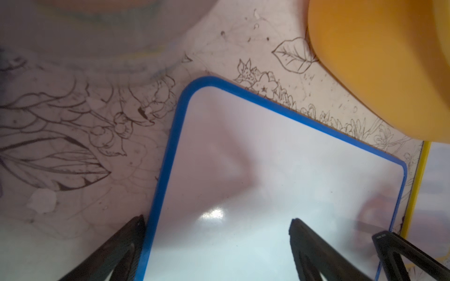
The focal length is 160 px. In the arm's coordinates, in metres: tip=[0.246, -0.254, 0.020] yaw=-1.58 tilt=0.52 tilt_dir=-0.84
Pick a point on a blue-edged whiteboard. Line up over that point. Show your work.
Blue-edged whiteboard: at (258, 167)
Going straight down, the gripper lands at: (210, 215)
Error right in the image ≈ 0.037 m
Error up in the image ≈ 0.026 m
Image right, in the arm's axes = (cos(yaw), sin(yaw)) = (cos(-1.58), sin(-1.58)) = (-0.009, -1.000)
Image up, in the arm's axes = (-sin(yaw), cos(yaw)) = (1.000, -0.009)
Move = error right × image right + error up × image up = 0.037 × (-0.009, -1.000) + 0.026 × (1.000, -0.009) = (0.026, -0.037) m
Target = tip + move = (0.246, -0.254) + (0.026, -0.037) = (0.272, -0.291) m
Length of the move = √(0.026² + (-0.037)²) = 0.045 m
Lined up to begin with (within 0.02 m)? 0.045 ≥ 0.02, so no
